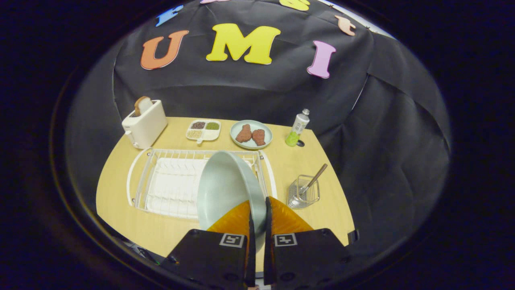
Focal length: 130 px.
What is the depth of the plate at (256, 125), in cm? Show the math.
True size ≈ 20.8 cm
Edges: (230, 134), (272, 134)
Apparent size = 272 − 230 = 42 px
Depth = focal length × true size ÷ apparent size = 130 × 20.8 ÷ 42 = 64.4 cm
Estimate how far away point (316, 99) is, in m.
0.75
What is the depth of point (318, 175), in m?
0.37
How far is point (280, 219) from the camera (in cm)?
9.3
